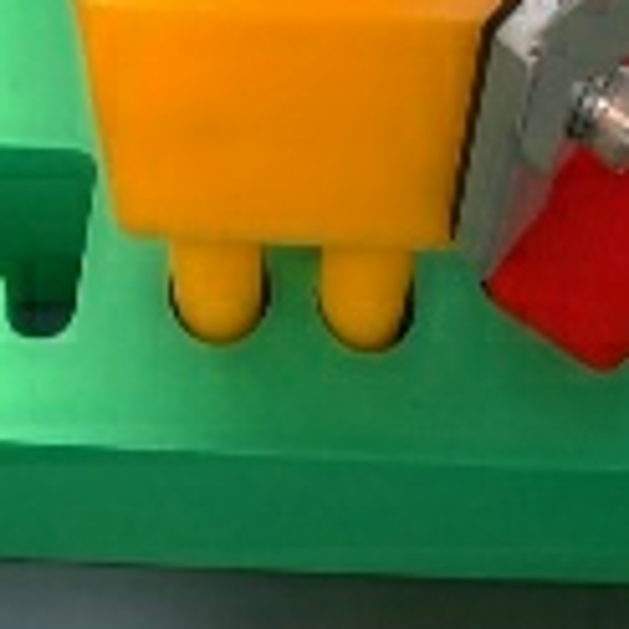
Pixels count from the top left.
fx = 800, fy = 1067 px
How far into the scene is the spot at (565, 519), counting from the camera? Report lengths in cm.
17.6 centimeters.
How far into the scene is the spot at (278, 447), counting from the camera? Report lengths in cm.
15.8 centimeters.
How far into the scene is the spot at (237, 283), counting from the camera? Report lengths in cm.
15.8 centimeters.
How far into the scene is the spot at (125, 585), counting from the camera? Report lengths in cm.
19.5 centimeters.
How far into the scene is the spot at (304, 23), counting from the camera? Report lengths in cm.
10.5 centimeters.
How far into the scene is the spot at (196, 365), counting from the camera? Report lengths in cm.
16.4 centimeters.
